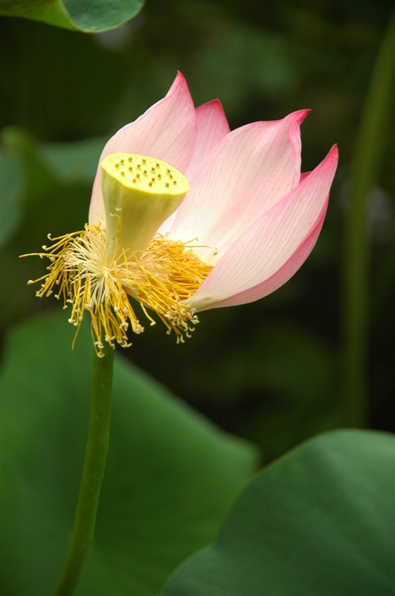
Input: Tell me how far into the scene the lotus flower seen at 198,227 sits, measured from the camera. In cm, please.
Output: 51.3 cm
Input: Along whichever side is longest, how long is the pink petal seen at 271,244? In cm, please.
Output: 8.4 cm
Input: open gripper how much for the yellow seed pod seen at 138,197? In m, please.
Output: 0.038 m
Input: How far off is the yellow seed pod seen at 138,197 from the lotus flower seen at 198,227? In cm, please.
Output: 6.8 cm
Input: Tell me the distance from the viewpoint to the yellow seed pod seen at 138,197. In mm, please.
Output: 451 mm
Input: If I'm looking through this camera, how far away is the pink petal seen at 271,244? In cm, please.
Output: 46.1 cm
